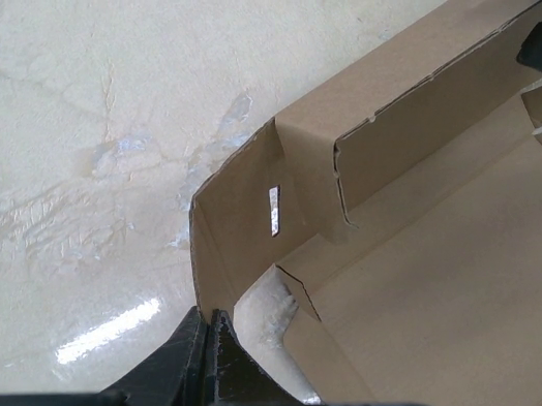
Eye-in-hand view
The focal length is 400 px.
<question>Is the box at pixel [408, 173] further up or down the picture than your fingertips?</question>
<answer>up</answer>
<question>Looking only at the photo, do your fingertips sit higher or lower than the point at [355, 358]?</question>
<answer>higher</answer>
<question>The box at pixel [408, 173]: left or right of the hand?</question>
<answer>right</answer>
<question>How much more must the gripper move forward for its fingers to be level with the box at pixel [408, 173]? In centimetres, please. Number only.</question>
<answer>13</answer>
